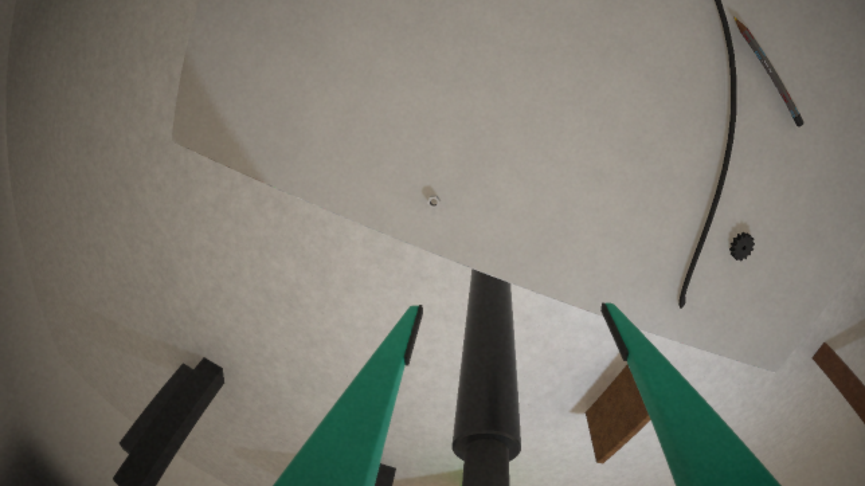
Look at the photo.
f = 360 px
How much should the claw move across and up or down to aim at the pencil? Give it in mm. Tell me briefly.
Answer:
Adjust 245 millimeters to the right and 136 millimeters up.
Homework: in the wrist camera image, how far above or below the gripper axis is the surface at (423, 110)? Give it in mm. Tell me briefly.
Answer:
76 millimeters up in the tool frame.
Distance the end effector must still advance to draw level with the surface at (423, 110)? Give it in mm. Tell me briefly.
Answer:
Approximately 156 millimeters.
left or right of the gripper, the gear? Tell me briefly.
Answer:
For the gear, it's right.
The distance from the gripper fingertips to the surface at (539, 274) is what? Give it in mm. Tell me briefly.
Answer:
176 millimeters.
